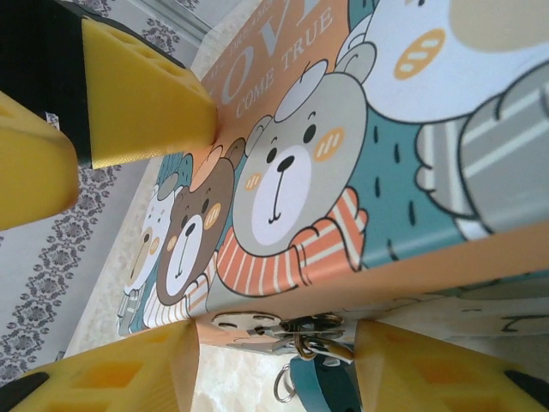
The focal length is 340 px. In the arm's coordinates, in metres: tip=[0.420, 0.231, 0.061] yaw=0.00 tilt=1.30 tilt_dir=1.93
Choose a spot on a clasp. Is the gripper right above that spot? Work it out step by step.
Clasp: pixel (274, 324)
Spot straight below the gripper: (276, 337)
Gap right in the image: about 0.010 m
Gap up in the image: about -0.001 m
Image right, in the arm's axes = (cos(yaw), sin(yaw)) = (cos(0.00), sin(0.00)) = (1.000, 0.000)
Image up, in the arm's axes = (-sin(yaw), cos(yaw)) = (0.000, 1.000)
Move = gap right * image right + gap up * image up = 0.010 * (1.000, 0.000) + (-0.001) * (0.000, 1.000) = (0.010, -0.001) m
Target = tip + move = (0.420, 0.231) + (0.010, -0.001) = (0.430, 0.230) m
Distance to move = sqrt(0.010^2 + (-0.001)^2) = 0.010 m
Lined up (within 0.02 m)? 0.010 < 0.02, so yes
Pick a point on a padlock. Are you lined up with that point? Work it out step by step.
Padlock: pixel (324, 382)
Spot straight below the gripper: (276, 337)
Gap right in the image: about -0.012 m, after correcting for the viewing angle (in raw pixels, the point is right of the landing spot)
Gap up in the image: about -0.006 m
Image right, in the arm's axes = (cos(yaw), sin(yaw)) = (cos(0.00), sin(0.00)) = (1.000, 0.000)
Image up, in the arm's axes = (-sin(yaw), cos(yaw)) = (0.000, 1.000)
Move = gap right * image right + gap up * image up = -0.012 * (1.000, 0.000) + (-0.006) * (0.000, 1.000) = (-0.012, -0.006) m
Target = tip + move = (0.420, 0.231) + (-0.012, -0.006) = (0.408, 0.225) m
Distance to move = sqrt((-0.012)^2 + (-0.006)^2) = 0.013 m
Lined up (within 0.02 m)? 0.013 < 0.02, so yes
